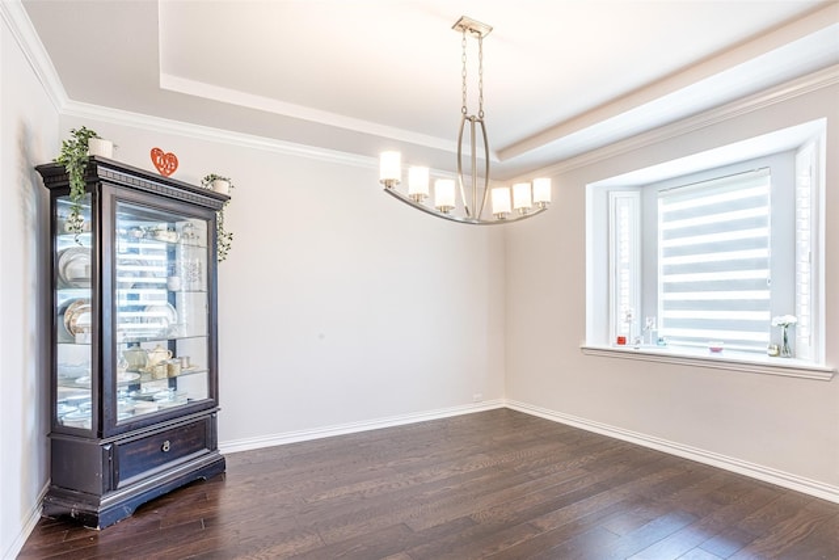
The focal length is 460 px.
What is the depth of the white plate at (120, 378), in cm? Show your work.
Edges: (77, 384), (141, 377)
True size ≈ 39.8 cm
Size in pixels = √((141 - 77)² + (384 - 377)²) = 64 px
Depth = focal length × true size / size in pixels = 460 × 39.8 / 64 = 286.1 cm
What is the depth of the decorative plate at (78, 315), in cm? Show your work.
Edges: (76, 299), (76, 335)
True size ≈ 21.7 cm
Size in pixels = 335 - 299 = 36 px
Depth = focal length × true size / size in pixels = 460 × 21.7 / 36 = 277.3 cm
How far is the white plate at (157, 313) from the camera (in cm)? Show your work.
Edges: (141, 316), (178, 316)
True size ≈ 25.7 cm
Size in pixels = 178 - 141 = 37 px
Depth = focal length × true size / size in pixels = 460 × 25.7 / 37 = 319.5 cm
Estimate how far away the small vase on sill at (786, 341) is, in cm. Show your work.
Edges: (786, 325), (786, 357)
True size ≈ 23.6 cm
Size in pixels = 357 - 325 = 32 px
Depth = focal length × true size / size in pixels = 460 × 23.6 / 32 = 339.2 cm
